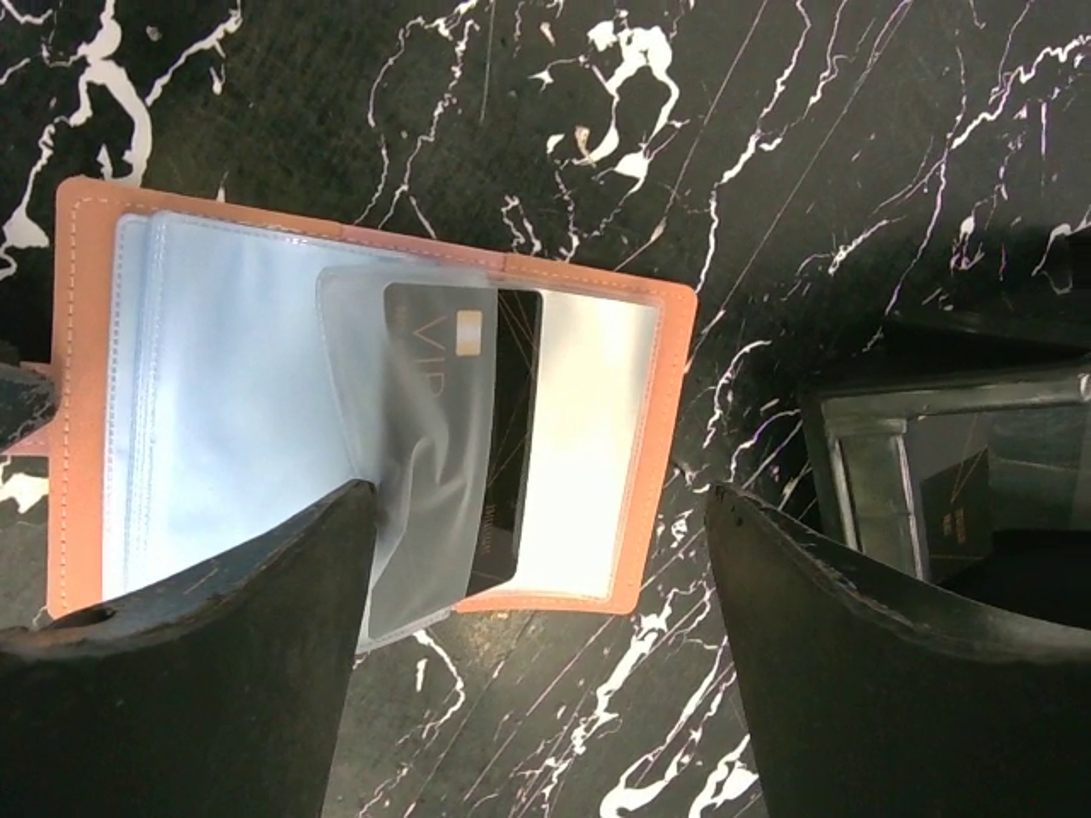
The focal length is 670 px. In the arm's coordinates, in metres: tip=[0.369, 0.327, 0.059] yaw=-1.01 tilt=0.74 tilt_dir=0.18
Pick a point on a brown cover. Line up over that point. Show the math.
Brown cover: at (92, 205)
Spot straight below the gripper: (503, 464)
Error right in the image ~ -0.090 m
Error up in the image ~ 0.066 m
Image right, in the arm's axes = (cos(yaw), sin(yaw)) = (cos(-1.01), sin(-1.01)) = (0.532, -0.847)
Image up, in the arm's axes = (-sin(yaw), cos(yaw)) = (0.847, 0.532)
Move = error right * image right + error up * image up = -0.090 * (0.532, -0.847) + 0.066 * (0.847, 0.532) = (0.008, 0.111) m
Target = tip + move = (0.369, 0.327) + (0.008, 0.111) = (0.377, 0.438) m
Length of the move = sqrt(0.008**2 + 0.111**2) = 0.111 m
Lined up to begin with (within 0.02 m)? 0.111 >= 0.02, so no
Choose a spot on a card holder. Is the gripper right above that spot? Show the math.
Card holder: at (653, 311)
Spot straight below the gripper: (503, 464)
Error right in the image ~ 0.048 m
Error up in the image ~ 0.041 m
Image right, in the arm's axes = (cos(yaw), sin(yaw)) = (cos(-1.01), sin(-1.01)) = (0.532, -0.847)
Image up, in the arm's axes = (-sin(yaw), cos(yaw)) = (0.847, 0.532)
Move = error right * image right + error up * image up = 0.048 * (0.532, -0.847) + 0.041 * (0.847, 0.532) = (0.060, -0.019) m
Target = tip + move = (0.369, 0.327) + (0.060, -0.019) = (0.429, 0.308) m
Length of the move = sqrt(0.060**2 + (-0.019)**2) = 0.063 m
Lined up (within 0.02 m)? 0.063 >= 0.02, so no
